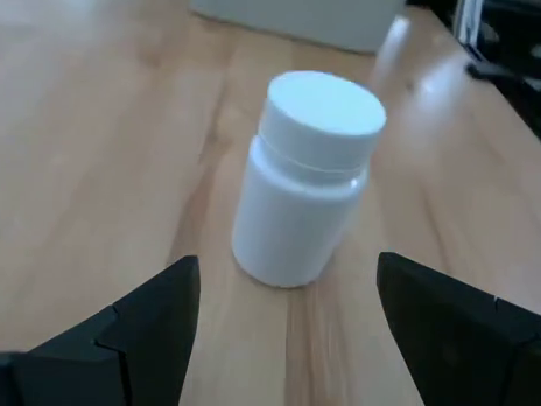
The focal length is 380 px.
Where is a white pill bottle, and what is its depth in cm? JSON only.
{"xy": [322, 121], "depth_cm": 10.4}
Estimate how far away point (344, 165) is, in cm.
10.8
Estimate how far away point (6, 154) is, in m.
0.178
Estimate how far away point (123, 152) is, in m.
0.194
